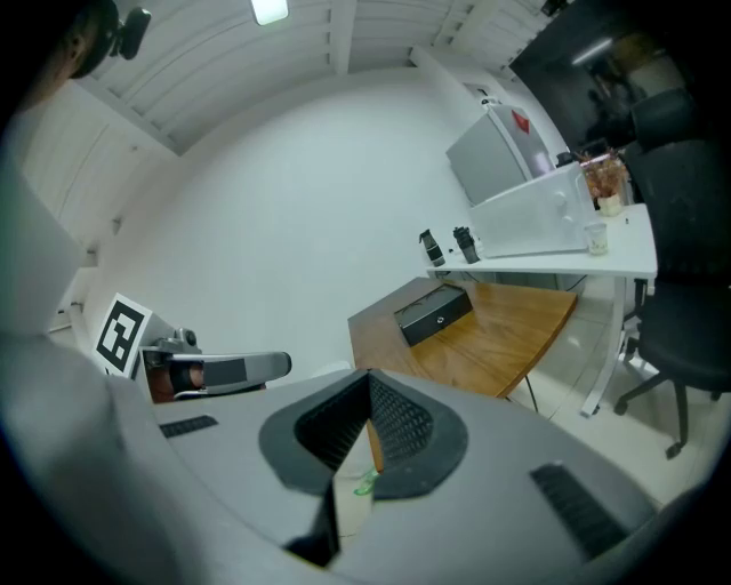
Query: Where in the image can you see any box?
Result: x=435, y=313
